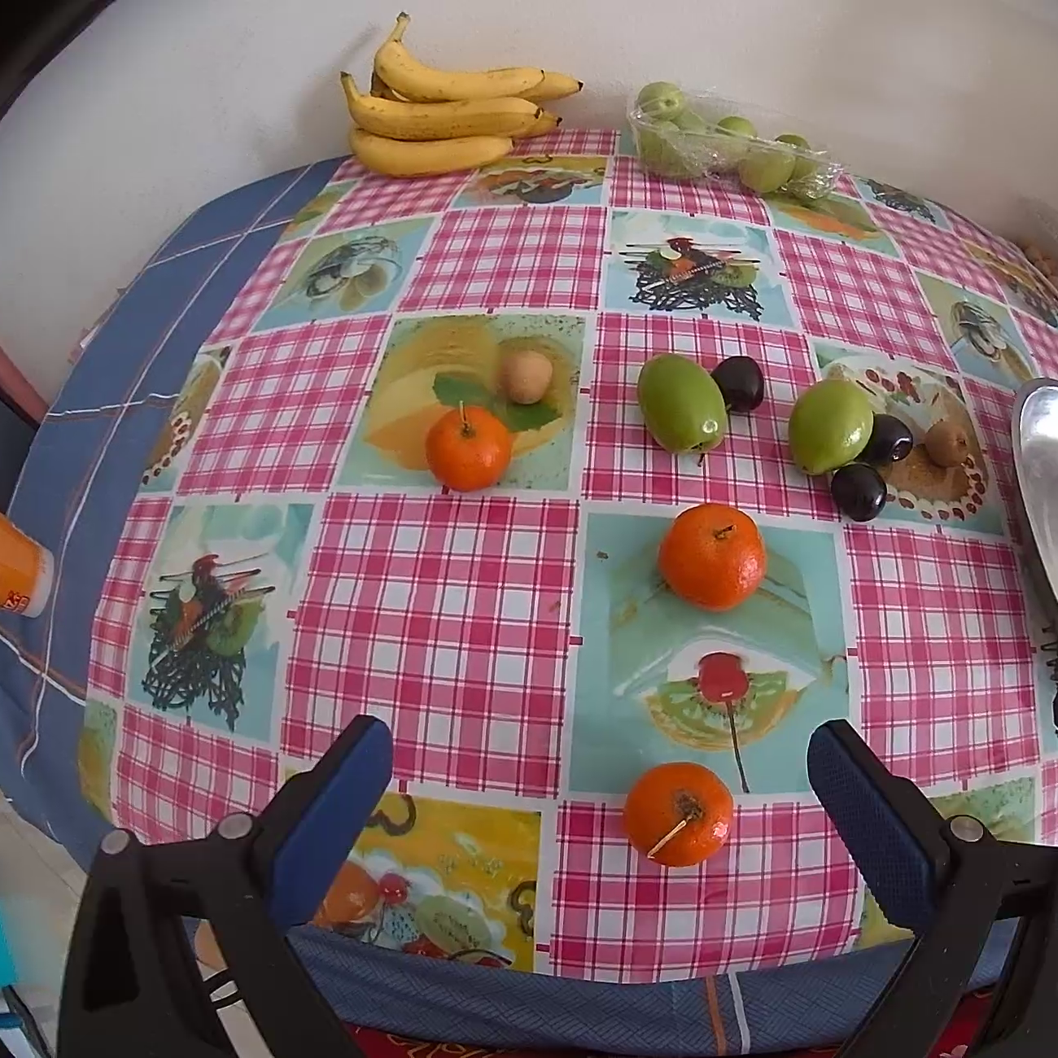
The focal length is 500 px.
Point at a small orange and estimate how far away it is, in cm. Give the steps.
Position in the image: (711, 548)
Endpoints: (669, 529), (758, 583)
Apparent size = √((758 − 669)² + (583 − 529)²) = 104 px
True size ≈ 3.8 cm
Distance from the camera = focal length × true size ÷ apparent size = 500 × 3.8 ÷ 104 = 18.3 cm
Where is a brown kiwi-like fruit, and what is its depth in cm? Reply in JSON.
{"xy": [946, 439], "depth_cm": 20.7}
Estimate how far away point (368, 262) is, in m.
0.274
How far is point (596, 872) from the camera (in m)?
0.159
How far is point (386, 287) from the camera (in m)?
0.263
